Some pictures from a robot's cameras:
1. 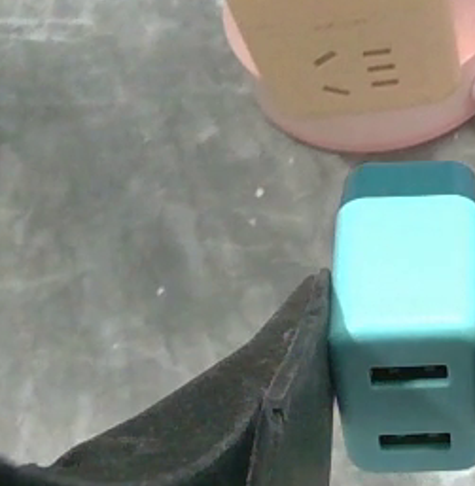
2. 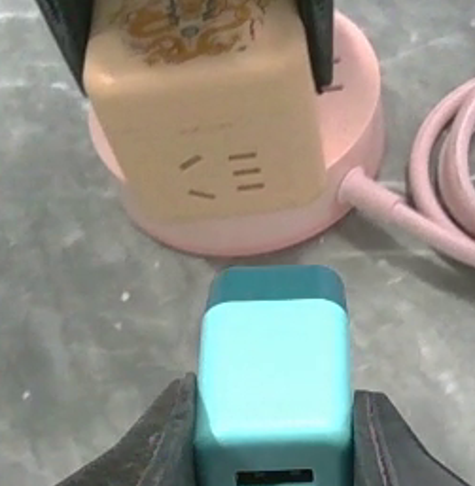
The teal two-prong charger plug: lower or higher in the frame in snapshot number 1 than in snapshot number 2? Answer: higher
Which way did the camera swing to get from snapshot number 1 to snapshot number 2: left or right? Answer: right
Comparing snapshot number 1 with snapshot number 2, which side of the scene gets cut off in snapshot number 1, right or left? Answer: right
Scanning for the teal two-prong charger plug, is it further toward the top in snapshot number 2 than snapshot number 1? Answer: no
